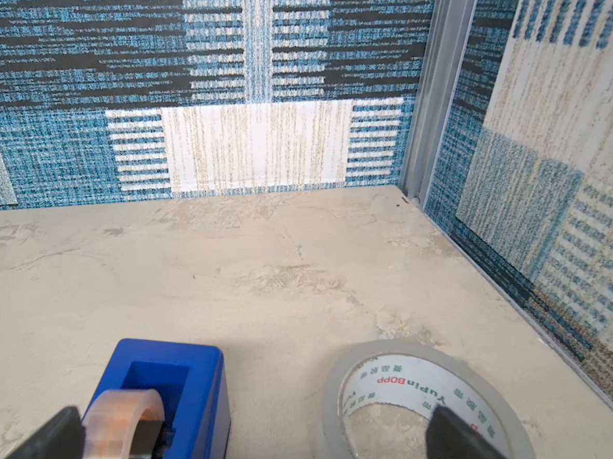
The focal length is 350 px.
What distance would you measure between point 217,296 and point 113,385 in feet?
0.508

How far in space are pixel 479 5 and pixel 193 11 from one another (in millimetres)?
320

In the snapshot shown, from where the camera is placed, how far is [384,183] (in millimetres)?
553

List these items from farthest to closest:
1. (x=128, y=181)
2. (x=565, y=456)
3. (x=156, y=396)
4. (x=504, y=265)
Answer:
(x=128, y=181), (x=504, y=265), (x=565, y=456), (x=156, y=396)

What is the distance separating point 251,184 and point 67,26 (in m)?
0.283

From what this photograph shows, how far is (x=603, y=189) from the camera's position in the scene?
0.312 meters

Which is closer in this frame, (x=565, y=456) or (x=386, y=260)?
(x=565, y=456)

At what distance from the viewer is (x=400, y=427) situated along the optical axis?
0.747 feet

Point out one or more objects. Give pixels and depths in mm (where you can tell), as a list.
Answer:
- clear tape roll (400,382)
- blue tape dispenser (189,410): 152 mm

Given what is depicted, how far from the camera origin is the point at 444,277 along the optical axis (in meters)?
0.363

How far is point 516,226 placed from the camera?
1.286 feet

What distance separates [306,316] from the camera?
30.2cm

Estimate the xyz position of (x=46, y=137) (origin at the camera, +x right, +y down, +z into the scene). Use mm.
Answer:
(-336, -112, 407)

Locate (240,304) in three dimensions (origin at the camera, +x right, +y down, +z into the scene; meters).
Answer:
(-0.061, 0.062, 0.305)

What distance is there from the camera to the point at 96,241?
364mm

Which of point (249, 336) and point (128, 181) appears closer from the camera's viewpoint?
point (249, 336)

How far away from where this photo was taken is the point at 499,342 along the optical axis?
29.9 cm

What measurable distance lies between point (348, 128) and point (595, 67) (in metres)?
0.256
